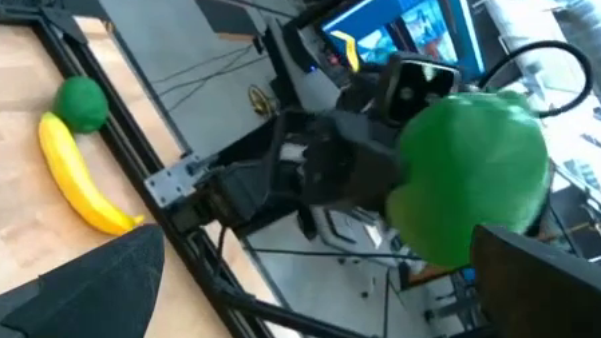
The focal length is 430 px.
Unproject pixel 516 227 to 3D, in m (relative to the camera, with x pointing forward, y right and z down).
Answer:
(0.195, 0.094, 0.026)

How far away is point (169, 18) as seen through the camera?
9.898ft

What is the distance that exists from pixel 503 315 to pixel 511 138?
11.3 centimetres

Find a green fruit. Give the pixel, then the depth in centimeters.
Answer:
(82, 103), 55.3 centimeters

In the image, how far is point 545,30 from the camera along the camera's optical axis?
4.048 m

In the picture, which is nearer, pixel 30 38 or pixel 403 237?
pixel 403 237

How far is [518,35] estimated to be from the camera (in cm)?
427.4

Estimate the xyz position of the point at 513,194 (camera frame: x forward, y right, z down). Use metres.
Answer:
(0.189, 0.090, 0.011)

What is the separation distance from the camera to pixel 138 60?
240.6cm

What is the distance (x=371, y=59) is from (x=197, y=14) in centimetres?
253.4

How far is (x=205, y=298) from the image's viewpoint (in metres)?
0.666

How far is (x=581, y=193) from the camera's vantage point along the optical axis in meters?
4.497

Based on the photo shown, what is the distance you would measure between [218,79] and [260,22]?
1954mm

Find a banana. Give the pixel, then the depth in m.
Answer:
(82, 174), 0.521 m

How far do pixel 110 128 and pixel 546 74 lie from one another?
16.181ft

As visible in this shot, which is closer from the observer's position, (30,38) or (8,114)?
(8,114)

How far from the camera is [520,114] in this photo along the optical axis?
19.5 centimetres

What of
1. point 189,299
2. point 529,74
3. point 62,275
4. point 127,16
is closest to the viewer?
point 62,275

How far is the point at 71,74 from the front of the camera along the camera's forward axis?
0.619 meters
